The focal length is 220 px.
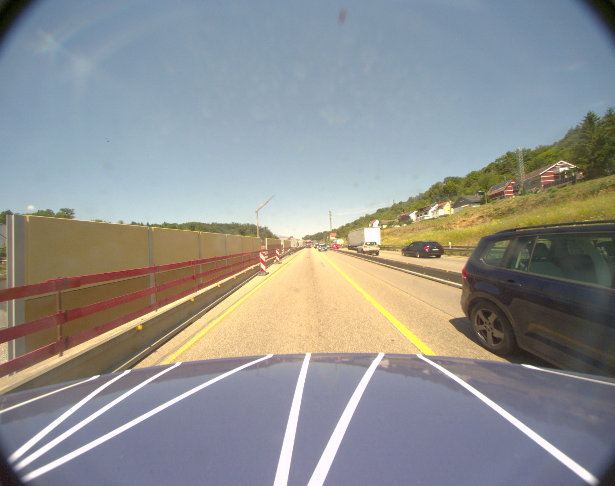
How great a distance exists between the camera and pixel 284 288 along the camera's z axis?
8222mm

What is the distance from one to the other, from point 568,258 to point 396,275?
28.3 ft

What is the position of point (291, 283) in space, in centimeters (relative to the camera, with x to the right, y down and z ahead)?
(-72, 163, 929)

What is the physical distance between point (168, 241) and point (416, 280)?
522 inches

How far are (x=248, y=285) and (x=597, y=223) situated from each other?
21.3m

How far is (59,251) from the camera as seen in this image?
716 centimetres

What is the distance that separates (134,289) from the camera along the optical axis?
1003cm

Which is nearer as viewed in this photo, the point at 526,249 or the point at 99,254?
the point at 526,249

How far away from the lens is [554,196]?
3662 cm

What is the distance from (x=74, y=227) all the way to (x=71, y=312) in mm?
2967

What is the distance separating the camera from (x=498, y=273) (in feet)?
11.4

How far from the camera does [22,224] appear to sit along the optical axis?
20.7ft

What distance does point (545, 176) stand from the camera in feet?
204

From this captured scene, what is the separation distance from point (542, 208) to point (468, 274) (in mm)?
43847

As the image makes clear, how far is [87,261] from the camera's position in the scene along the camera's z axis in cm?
803

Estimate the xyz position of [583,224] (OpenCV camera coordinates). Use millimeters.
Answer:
(18361, -1392, 14437)

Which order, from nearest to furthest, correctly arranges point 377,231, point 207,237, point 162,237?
point 162,237
point 207,237
point 377,231

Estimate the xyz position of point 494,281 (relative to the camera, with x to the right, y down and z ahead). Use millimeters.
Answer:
(2946, 568, 3420)

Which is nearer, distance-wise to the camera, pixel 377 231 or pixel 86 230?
pixel 86 230

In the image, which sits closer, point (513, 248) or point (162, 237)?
point (513, 248)

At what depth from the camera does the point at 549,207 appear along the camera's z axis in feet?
110

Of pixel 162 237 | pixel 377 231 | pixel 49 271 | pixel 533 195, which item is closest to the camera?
pixel 49 271

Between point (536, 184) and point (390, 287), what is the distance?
87329 mm
